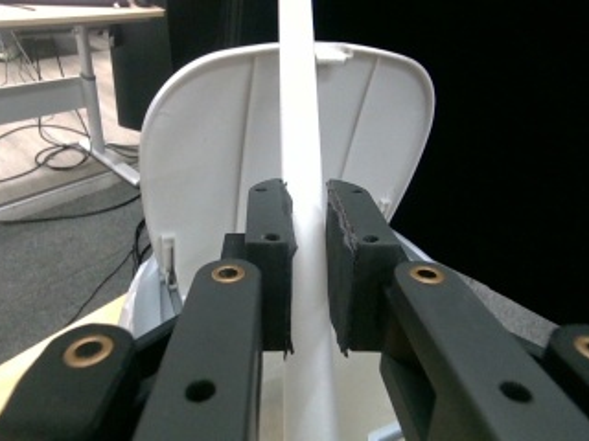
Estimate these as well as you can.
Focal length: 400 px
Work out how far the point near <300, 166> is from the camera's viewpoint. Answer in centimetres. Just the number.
12.0
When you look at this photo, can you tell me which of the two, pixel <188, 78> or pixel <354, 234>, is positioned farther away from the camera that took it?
pixel <188, 78>
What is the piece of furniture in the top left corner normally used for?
It is a desk, normally used for working at or putting things on.
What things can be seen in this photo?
A dark gripper, a long white bar, a white panel with rounded corners, part of a desk, some cables and a grey floor covering are in view.
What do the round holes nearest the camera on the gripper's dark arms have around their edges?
They have brass-coloured rings around their edges.
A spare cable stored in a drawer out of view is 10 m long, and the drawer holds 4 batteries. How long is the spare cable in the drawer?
10 m
